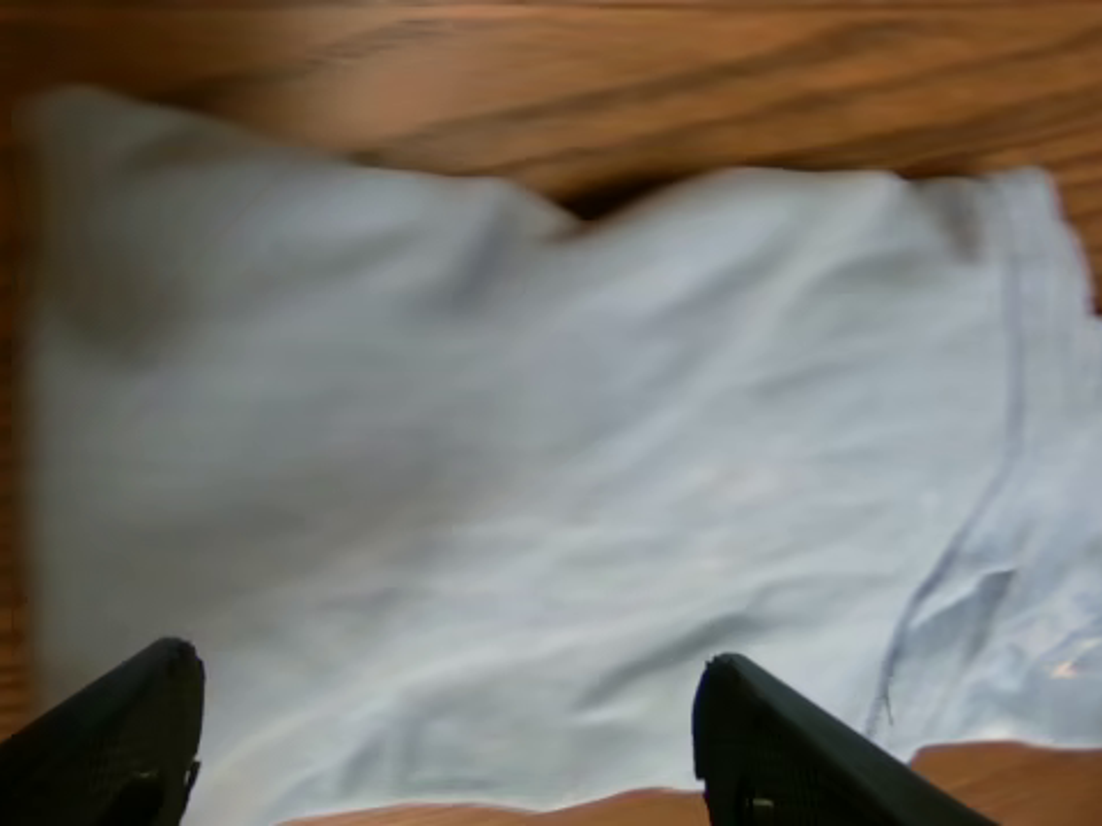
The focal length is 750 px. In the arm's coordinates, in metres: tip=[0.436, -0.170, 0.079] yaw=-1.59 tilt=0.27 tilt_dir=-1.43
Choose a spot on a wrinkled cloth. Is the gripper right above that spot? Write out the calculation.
Wrinkled cloth: pixel (480, 455)
Where the gripper would land: (368, 457)
Offset right in the image: about 0.022 m
Offset up in the image: about -0.001 m
Image right, in the arm's axes = (cos(yaw), sin(yaw)) = (cos(-1.59), sin(-1.59)) = (-0.019, -1.000)
Image up, in the arm's axes = (-sin(yaw), cos(yaw)) = (1.000, -0.019)
Move = offset right * image right + offset up * image up = 0.022 * (-0.019, -1.000) + (-0.001) * (1.000, -0.019) = (-0.001, -0.022) m
New position = tip + move = (0.436, -0.170) + (-0.001, -0.022) = (0.435, -0.192) m
Length of the move = sqrt((-0.001)^2 + (-0.022)^2) = 0.022 m
Lined up (within 0.02 m)? 0.022 >= 0.02, so no
